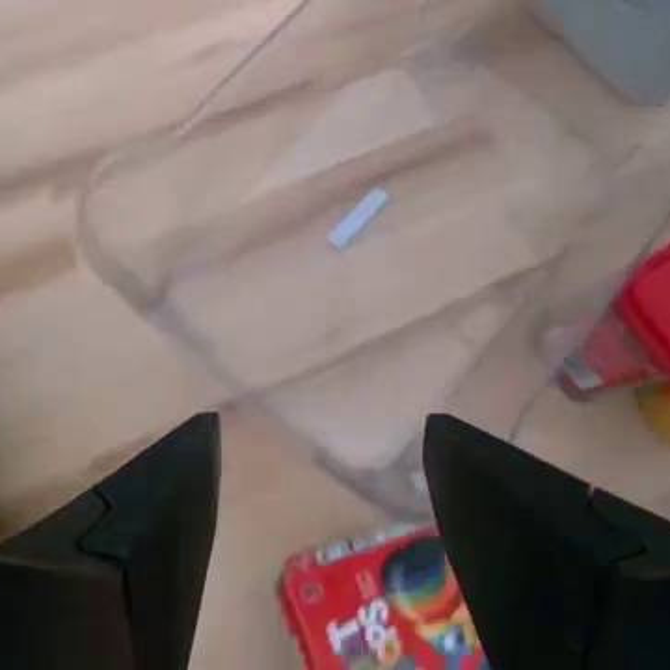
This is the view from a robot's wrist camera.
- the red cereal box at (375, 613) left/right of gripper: Right
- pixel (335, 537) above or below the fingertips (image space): Below
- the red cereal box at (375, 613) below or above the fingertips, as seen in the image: Below
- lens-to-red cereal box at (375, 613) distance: 0.243 m
